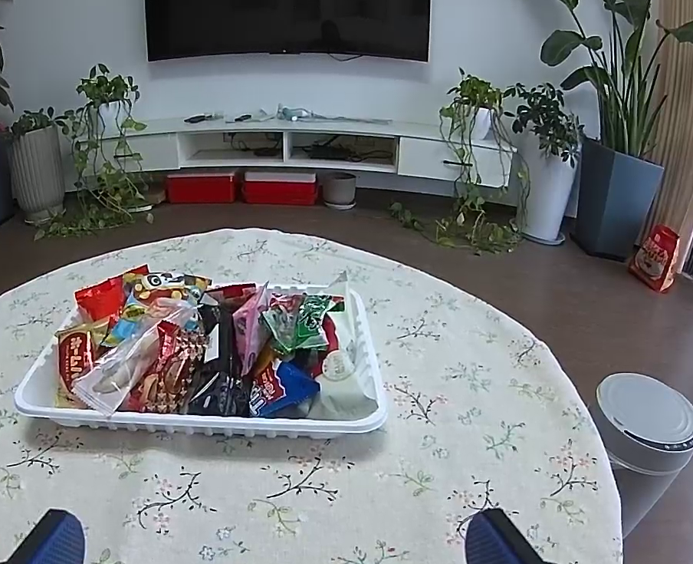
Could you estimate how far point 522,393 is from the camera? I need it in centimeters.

Roughly 35.1 cm.

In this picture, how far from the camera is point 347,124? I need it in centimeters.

Roughly 202.0 cm.

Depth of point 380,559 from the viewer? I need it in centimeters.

Roughly 21.3 cm.

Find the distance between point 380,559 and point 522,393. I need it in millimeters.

Roughly 192 mm.

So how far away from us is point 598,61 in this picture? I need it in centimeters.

Roughly 195.6 cm.

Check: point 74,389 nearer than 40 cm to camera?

Yes.

